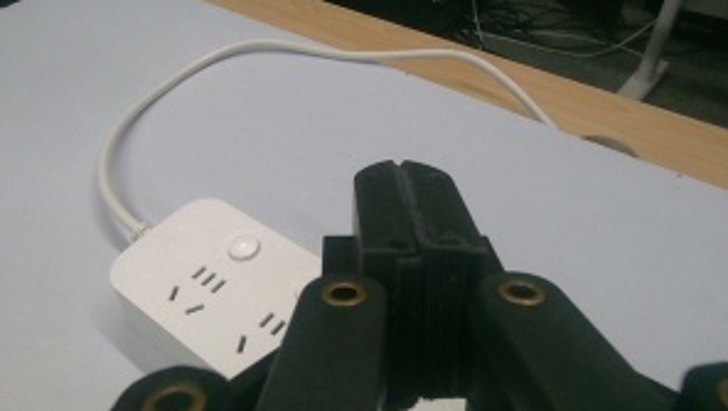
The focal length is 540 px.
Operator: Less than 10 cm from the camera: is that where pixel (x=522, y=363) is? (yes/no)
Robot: Yes
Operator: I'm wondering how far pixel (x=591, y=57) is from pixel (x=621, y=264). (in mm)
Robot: Straight line: 1696 mm.
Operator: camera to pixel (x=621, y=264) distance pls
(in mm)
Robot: Looks like 288 mm.
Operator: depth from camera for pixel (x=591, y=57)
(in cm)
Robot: The camera is 177.9 cm from pixel (x=591, y=57).
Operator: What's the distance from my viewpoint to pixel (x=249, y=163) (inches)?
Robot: That's 13.5 in.
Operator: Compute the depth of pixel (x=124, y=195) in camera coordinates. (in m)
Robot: About 0.320 m.
